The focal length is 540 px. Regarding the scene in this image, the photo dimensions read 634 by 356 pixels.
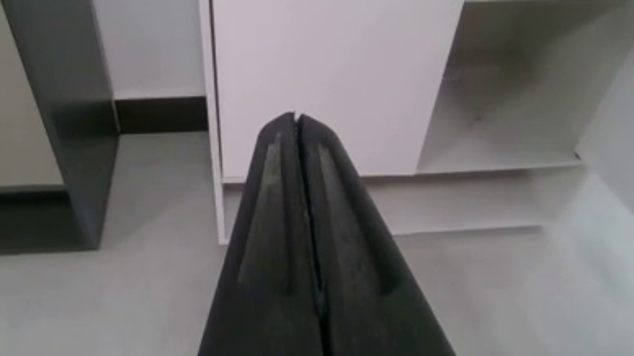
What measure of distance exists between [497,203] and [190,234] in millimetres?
496

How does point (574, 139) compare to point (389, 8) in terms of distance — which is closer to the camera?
point (389, 8)

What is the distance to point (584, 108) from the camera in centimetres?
78.2

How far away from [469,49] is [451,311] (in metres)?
0.455

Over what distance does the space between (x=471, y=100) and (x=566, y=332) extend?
0.363 m

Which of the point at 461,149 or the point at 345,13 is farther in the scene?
the point at 461,149

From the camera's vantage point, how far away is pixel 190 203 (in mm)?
889

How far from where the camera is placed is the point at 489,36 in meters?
0.953

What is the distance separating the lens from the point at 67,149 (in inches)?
26.88

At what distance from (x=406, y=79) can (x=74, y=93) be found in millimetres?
452

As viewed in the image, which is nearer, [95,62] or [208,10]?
[208,10]

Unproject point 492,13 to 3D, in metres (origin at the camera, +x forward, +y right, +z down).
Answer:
(0.924, 0.291, -0.276)

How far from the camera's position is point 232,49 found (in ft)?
1.957

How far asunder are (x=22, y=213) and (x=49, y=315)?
0.182 metres

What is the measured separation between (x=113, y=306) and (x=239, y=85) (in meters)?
0.375

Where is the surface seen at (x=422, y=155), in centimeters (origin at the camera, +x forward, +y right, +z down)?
(79.3, 14.9, -3.2)

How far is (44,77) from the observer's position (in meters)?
0.602

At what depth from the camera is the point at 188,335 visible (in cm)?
73.0

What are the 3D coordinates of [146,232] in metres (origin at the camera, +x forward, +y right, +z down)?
(0.837, -0.275, 0.089)

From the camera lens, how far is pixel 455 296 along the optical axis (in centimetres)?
80.6

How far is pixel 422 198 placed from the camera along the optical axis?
2.903 feet
